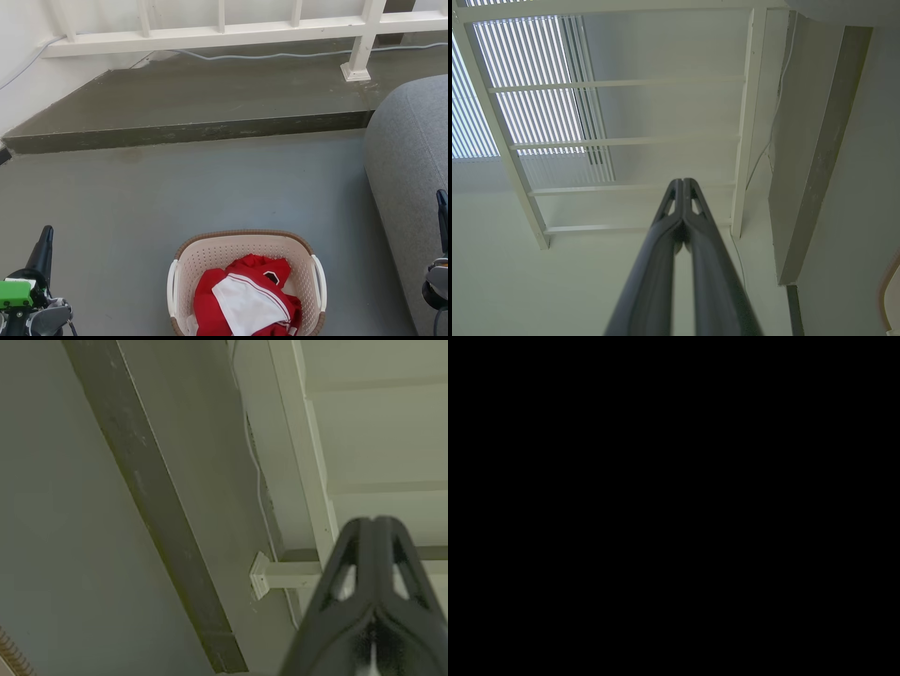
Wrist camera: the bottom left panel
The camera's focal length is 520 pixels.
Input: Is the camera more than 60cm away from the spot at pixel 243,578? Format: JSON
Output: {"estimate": true}
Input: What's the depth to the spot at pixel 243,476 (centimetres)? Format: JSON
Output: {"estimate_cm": 103.3}
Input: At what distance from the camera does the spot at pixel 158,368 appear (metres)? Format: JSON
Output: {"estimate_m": 0.772}
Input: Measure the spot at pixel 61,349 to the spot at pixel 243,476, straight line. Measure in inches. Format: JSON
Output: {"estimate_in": 16.8}
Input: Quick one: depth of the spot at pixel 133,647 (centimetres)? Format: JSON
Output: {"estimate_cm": 81.5}
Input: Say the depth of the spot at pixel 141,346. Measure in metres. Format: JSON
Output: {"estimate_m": 0.735}
